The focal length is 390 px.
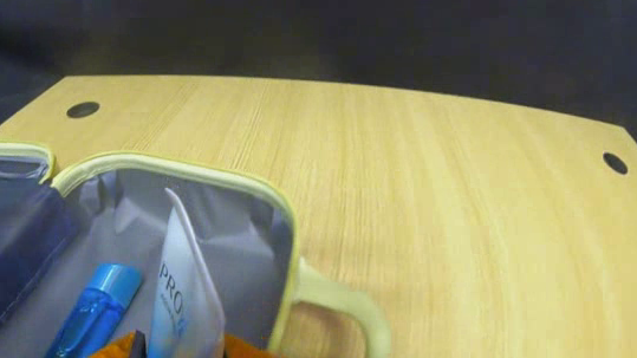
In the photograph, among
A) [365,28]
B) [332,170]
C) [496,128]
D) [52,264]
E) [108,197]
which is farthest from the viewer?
[496,128]

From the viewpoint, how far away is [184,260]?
104 millimetres

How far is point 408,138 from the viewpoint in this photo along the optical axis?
49.0cm

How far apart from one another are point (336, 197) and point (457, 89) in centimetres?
31.7

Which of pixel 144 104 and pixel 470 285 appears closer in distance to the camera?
pixel 470 285

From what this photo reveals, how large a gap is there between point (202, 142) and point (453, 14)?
0.395 metres

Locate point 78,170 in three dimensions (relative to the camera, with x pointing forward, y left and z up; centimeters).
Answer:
(27.9, 20.2, 0.8)

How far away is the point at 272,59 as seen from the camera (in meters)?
0.540

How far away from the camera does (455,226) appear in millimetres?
374

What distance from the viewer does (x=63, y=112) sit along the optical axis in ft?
1.580

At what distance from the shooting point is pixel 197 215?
1.035 ft

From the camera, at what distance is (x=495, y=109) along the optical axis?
0.586 metres

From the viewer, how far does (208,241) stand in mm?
314

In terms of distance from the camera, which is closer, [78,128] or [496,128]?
[78,128]

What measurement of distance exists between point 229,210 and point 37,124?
0.392m

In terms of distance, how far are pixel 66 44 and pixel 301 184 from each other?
48.2 centimetres

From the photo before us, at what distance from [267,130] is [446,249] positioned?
0.272m

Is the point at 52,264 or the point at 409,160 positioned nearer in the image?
the point at 52,264

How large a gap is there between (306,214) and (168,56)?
37.4 cm

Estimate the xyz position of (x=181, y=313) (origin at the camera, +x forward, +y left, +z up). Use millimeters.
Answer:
(102, 38, -46)

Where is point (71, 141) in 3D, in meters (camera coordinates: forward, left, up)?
(0.429, 0.324, 0.058)

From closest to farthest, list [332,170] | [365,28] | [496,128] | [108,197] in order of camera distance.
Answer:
[108,197], [332,170], [365,28], [496,128]

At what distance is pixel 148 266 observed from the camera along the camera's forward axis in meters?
0.283
